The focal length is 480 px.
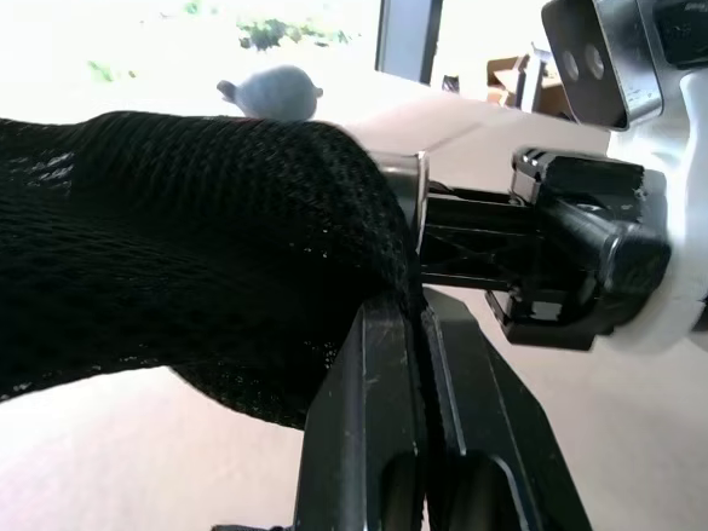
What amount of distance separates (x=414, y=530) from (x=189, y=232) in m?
0.075

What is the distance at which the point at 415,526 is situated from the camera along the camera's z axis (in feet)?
0.199

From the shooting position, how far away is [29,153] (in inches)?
4.80

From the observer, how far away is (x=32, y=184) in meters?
0.118

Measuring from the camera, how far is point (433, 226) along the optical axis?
13.2 cm

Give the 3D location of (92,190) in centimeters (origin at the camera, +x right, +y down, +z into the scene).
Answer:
(-6.1, -1.8, 11.4)

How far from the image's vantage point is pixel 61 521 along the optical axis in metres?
0.170

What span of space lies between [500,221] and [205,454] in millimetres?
150

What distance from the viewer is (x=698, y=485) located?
199mm

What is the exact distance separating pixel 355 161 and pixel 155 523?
0.506ft

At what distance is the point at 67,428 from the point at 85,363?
0.519 feet

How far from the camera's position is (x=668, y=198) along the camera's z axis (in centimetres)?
12.2

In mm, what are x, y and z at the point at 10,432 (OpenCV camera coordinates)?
(-143, 70, 201)

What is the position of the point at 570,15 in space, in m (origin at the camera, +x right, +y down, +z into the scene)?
(0.057, -0.067, 0.127)

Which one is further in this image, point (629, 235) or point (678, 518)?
point (678, 518)

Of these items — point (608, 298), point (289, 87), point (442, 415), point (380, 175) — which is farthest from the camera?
point (289, 87)

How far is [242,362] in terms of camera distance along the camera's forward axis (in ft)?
0.301

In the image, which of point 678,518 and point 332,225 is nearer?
point 332,225

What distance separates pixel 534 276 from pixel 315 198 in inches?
2.74

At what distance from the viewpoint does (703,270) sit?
11.7cm

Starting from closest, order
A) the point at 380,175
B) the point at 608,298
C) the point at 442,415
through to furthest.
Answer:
the point at 442,415 < the point at 380,175 < the point at 608,298

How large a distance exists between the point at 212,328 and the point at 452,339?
4.1 cm

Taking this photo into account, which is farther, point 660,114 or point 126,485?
point 126,485
